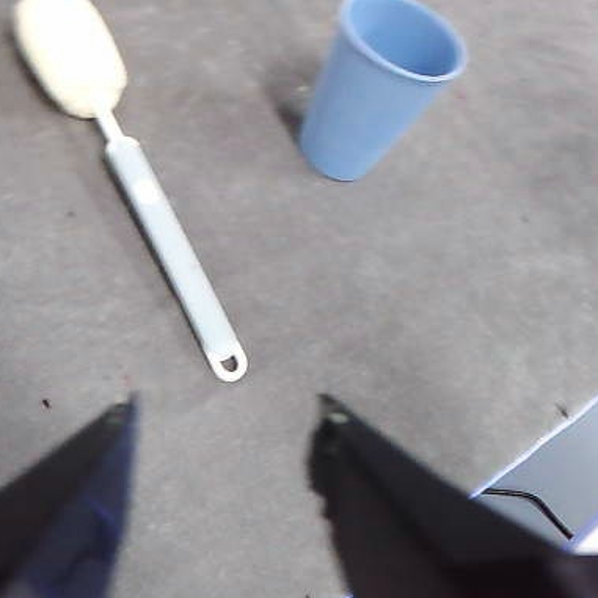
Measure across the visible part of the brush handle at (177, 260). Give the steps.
Actual span: about 16.1 cm
Endpoints: (116, 137), (237, 378)
Span in pixels = sqrt((237 - 116)^2 + (378 - 137)^2) = 270 px
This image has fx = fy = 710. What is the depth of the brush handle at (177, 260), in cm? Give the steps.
Depth = focal length * actual span / span in pixels = 710 * 16.1 / 270 = 42.3 cm
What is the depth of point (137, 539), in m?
0.33
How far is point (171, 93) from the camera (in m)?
0.50
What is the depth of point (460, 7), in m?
0.69
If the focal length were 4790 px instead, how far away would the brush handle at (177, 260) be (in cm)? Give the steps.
Depth = focal length * actual span / span in pixels = 4790 * 16.1 / 270 = 285.6 cm
